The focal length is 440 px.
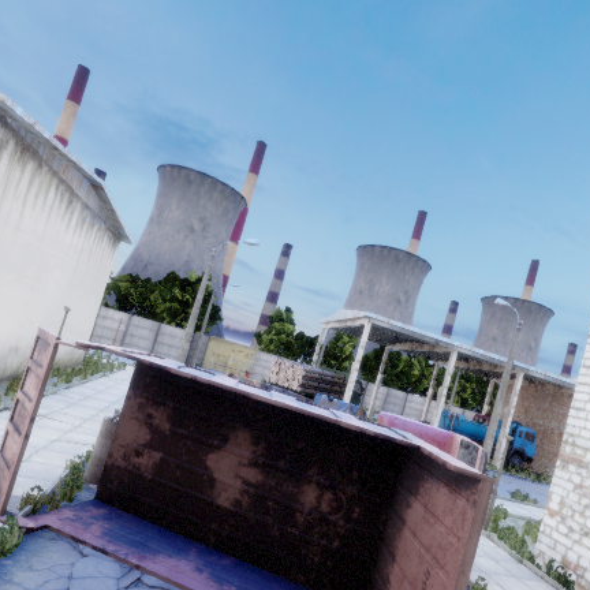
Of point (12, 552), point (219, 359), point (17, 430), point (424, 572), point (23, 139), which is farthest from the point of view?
point (219, 359)

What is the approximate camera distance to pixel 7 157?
1434 centimetres

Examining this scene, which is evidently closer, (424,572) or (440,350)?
(424,572)

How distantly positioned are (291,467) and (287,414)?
0.94 metres

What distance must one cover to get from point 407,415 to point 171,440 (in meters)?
53.4

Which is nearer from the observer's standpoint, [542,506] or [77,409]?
[77,409]

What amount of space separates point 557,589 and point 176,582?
31.4ft

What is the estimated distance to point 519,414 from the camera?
40.1 meters

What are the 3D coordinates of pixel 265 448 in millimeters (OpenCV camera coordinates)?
(-512, 2829, 7742)

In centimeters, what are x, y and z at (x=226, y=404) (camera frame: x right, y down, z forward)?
(-126, 212, 820)

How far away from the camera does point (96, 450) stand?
9780 mm

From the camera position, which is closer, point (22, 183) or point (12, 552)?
point (12, 552)

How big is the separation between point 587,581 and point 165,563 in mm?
10144

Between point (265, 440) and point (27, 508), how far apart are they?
4124mm

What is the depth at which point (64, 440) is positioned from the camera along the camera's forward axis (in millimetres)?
12255

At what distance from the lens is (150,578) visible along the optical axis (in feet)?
20.9

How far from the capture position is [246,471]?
7.76 meters

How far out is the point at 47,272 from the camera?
1918cm

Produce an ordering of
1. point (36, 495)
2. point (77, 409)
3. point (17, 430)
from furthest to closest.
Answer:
point (77, 409), point (36, 495), point (17, 430)

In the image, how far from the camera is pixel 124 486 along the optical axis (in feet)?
27.8

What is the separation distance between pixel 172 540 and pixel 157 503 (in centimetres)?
81

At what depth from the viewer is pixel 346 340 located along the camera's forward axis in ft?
196

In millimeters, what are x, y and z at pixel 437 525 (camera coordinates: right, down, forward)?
(1815, 2945, 5065)
